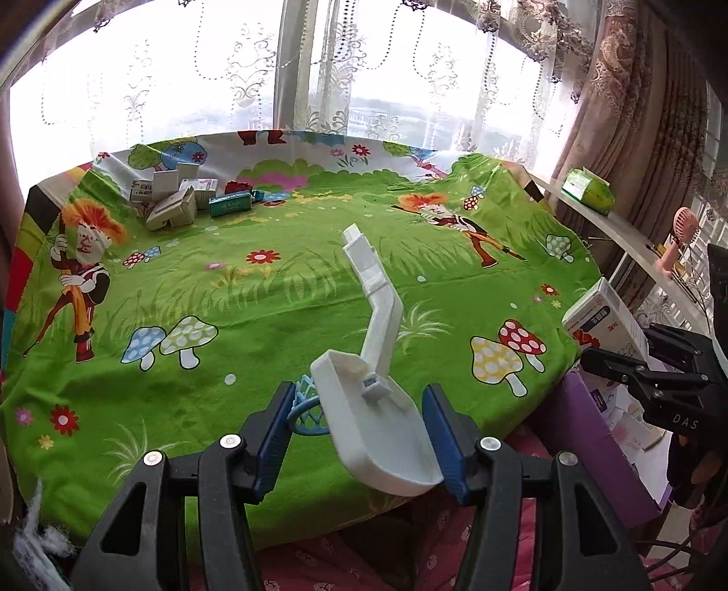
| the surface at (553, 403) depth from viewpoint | 0.253 m |
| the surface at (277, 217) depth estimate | 0.400 m |
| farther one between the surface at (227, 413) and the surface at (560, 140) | the surface at (560, 140) |
